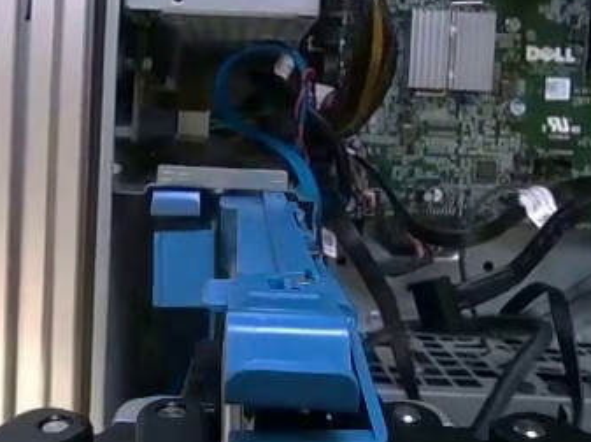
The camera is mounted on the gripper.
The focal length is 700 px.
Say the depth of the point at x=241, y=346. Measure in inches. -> 4.5 inches
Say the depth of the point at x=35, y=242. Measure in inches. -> 15.1 inches
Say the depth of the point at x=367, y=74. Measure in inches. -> 11.4 inches
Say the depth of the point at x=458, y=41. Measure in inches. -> 14.2 inches
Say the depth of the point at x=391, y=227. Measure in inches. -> 14.9 inches
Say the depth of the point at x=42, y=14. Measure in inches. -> 14.5 inches
